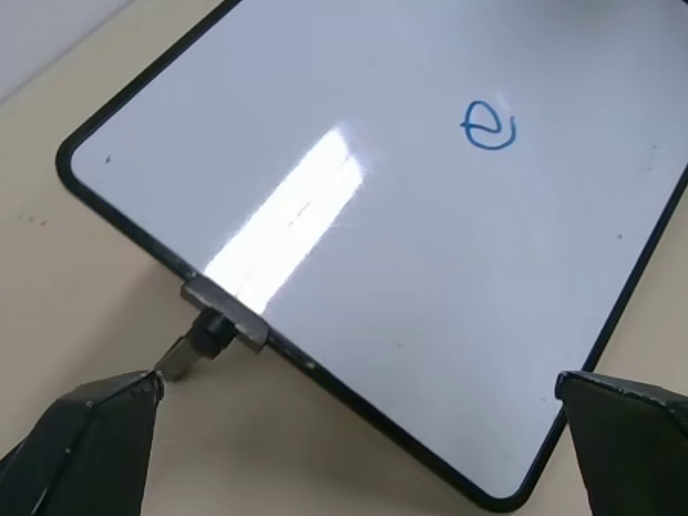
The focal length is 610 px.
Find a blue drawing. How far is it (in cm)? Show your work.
Location: (488, 141)
Edges: (465, 116), (514, 141)
Apparent size = sqrt((514 - 465)^2 + (141 - 116)^2) = 55 px
Physical size: about 2.2 cm
Depth = focal length * physical size / apparent size = 610 * 2.2 / 55 = 24.4 cm
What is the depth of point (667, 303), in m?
0.23
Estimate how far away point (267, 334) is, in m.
0.18
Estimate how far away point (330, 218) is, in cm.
20.1
